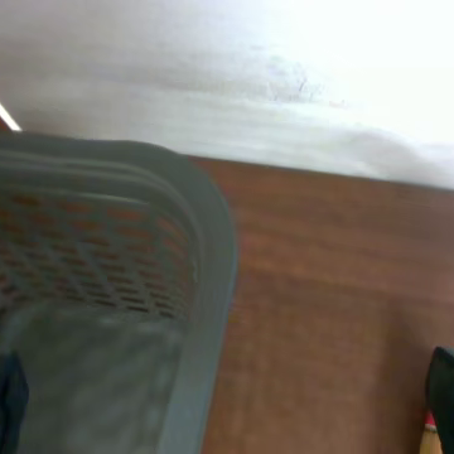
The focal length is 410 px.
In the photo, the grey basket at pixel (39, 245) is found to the left of the gripper.
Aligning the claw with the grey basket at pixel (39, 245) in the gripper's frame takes 6.0in to the left and 3.3in down.
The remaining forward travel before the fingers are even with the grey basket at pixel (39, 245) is 8.6in.
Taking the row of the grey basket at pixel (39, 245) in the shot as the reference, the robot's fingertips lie below it.
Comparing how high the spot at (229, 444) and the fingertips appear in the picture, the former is lower.
